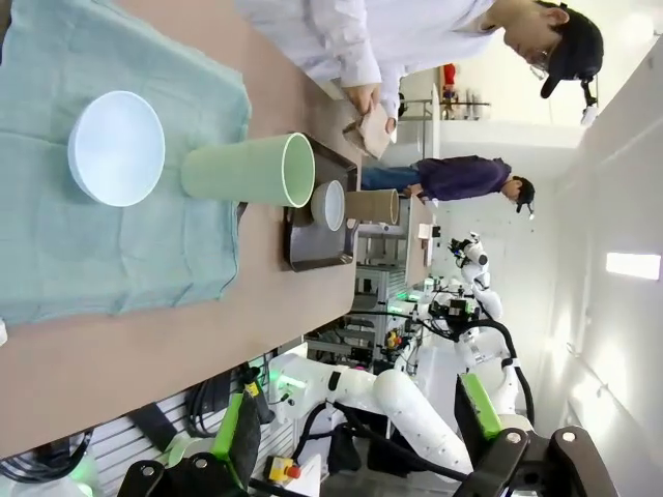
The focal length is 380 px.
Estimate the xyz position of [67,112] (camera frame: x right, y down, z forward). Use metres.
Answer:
(-0.259, -0.144, 0.294)

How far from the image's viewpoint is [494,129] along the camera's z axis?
4.004 m

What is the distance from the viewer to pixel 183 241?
18.65 inches

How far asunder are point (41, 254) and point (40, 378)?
0.134m

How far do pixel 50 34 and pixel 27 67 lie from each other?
0.041 m

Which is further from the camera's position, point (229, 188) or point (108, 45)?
point (229, 188)

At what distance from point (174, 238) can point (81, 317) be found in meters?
0.159

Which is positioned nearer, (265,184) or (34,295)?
(34,295)

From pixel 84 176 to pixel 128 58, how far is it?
0.147 metres

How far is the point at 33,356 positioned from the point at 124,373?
13.8cm

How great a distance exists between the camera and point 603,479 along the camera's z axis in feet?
0.222

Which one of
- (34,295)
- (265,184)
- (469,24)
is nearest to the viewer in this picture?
(34,295)

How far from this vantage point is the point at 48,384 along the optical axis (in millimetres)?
310

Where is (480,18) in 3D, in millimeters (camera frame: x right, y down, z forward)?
(339, -526, 664)

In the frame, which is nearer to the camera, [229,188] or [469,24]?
[229,188]

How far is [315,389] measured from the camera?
37.19 inches

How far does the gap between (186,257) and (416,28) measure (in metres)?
0.651

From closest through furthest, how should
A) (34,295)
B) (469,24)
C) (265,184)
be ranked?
(34,295), (265,184), (469,24)

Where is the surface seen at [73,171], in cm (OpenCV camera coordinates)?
(-22.9, -7.7, 28.0)

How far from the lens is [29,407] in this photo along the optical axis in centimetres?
28.3

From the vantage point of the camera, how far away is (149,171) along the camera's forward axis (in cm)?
35.8

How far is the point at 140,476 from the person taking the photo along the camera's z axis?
3.32 inches

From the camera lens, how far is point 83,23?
0.869ft
